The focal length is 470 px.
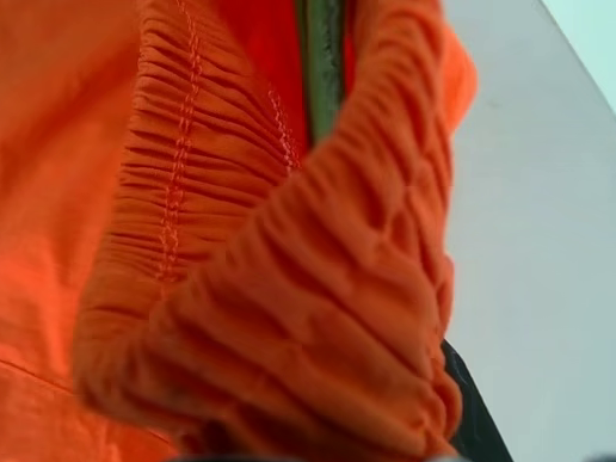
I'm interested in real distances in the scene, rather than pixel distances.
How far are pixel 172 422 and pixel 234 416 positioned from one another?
0.047 feet

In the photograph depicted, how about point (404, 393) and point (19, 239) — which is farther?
point (19, 239)

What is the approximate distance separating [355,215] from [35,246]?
0.171 m

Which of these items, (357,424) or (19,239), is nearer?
(357,424)

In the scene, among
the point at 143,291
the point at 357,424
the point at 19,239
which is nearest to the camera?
the point at 357,424

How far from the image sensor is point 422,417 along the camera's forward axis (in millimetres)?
89

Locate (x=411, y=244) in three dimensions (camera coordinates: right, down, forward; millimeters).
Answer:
(22, 3, 100)

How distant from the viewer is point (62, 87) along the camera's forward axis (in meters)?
0.218

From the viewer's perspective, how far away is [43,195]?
8.28 inches

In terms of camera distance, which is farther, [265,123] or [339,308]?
[265,123]

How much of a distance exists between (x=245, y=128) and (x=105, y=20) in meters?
0.146

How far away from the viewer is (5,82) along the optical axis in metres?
0.211

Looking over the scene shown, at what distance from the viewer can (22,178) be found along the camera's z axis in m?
0.209

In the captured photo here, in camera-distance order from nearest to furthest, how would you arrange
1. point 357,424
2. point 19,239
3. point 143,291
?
point 357,424 < point 143,291 < point 19,239

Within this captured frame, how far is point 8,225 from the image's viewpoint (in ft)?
0.671

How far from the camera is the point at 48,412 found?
19.3 centimetres

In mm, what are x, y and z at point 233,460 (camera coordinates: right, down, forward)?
(-9, 28, 56)

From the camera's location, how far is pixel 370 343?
3.48 inches

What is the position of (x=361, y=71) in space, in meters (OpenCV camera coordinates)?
(0.012, -0.036, 0.108)

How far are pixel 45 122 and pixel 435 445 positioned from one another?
0.213m

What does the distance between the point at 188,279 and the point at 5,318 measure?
14.8 cm

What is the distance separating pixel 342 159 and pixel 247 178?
3.5 cm

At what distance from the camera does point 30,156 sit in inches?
8.30
